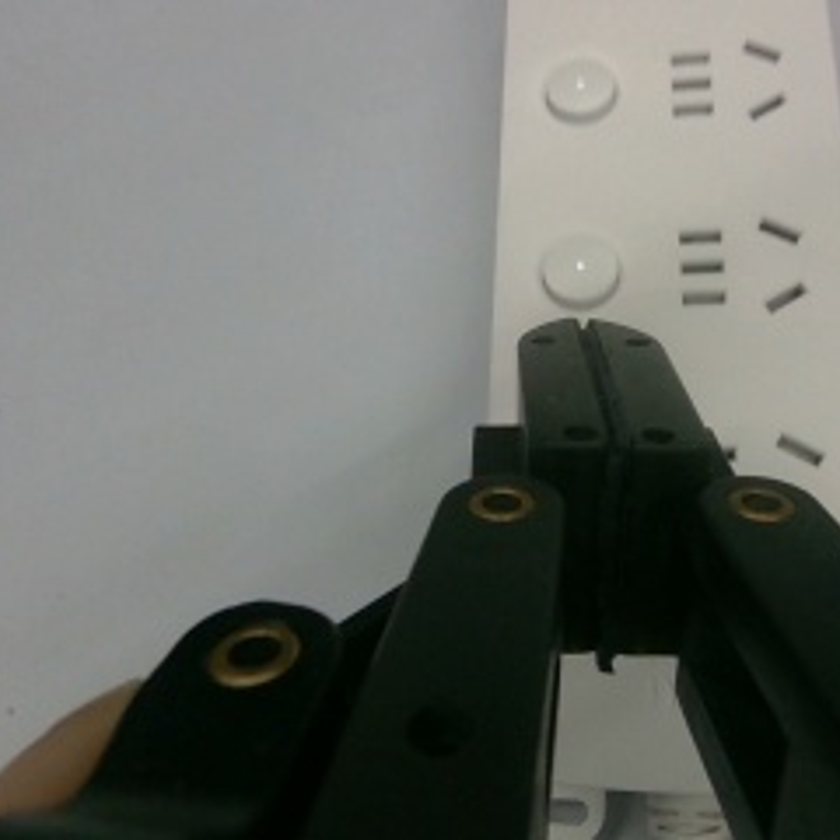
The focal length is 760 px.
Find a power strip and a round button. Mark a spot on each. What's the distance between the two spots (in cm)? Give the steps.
Power strip: pixel (680, 225), depth ≈ 14.8 cm
Round button: pixel (582, 82), depth ≈ 16.2 cm
Offset across the image ≈ 3.9 cm
Depth offset = 16.2 - 14.8 = 1.4 cm
Straight-line distance = sqrt(offset across the image^2 + depth offset^2) = sqrt(3.9^2 + 1.4^2) = 4.1 cm
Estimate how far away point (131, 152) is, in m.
0.218
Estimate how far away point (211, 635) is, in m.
0.062
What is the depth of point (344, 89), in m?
0.215
